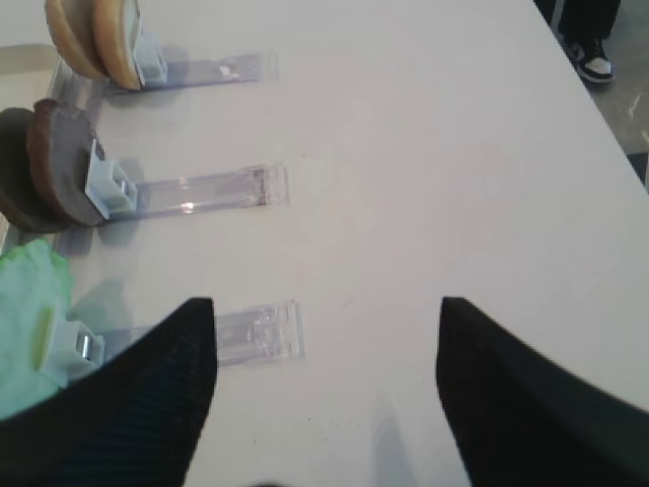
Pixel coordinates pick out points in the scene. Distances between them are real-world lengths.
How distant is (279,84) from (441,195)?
0.624 feet

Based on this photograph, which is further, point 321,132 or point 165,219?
point 321,132

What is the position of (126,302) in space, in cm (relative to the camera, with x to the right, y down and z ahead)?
(-13.9, 5.2, 34.5)

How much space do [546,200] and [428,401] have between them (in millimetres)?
182

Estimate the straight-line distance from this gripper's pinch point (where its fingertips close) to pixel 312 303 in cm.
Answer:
21.8

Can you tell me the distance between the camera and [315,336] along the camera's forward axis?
1.070 feet

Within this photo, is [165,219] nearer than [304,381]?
No

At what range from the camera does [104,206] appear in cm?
36.9

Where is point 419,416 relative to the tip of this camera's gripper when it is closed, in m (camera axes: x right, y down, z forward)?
(0.055, 0.087, 0.174)

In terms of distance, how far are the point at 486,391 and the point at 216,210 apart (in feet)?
1.052

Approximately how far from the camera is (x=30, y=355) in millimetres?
270

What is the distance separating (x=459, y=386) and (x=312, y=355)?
0.222 metres

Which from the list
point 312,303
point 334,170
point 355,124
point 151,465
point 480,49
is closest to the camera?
point 151,465

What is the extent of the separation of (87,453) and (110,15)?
0.409 m

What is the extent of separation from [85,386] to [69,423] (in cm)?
1.3

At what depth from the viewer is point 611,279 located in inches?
13.44

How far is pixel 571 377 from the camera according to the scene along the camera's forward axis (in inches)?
3.22

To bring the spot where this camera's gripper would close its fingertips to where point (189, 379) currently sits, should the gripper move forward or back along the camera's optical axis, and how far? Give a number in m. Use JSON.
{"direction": "back", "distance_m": 0.022}

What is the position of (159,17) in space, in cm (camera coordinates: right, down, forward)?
(-17.9, -22.4, 53.2)

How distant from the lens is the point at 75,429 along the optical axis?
0.065 metres

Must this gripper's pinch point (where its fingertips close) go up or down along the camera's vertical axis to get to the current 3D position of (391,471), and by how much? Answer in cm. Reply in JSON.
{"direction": "down", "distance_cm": 11.2}

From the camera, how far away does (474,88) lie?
45.1 cm

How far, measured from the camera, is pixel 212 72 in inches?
18.83

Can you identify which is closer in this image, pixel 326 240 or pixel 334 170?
pixel 326 240

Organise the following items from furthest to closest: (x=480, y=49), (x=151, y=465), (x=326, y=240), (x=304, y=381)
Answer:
(x=480, y=49), (x=326, y=240), (x=304, y=381), (x=151, y=465)

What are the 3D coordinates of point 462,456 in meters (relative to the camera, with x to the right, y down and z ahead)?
(0.029, 0.048, 0.105)

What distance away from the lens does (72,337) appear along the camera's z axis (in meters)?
0.290
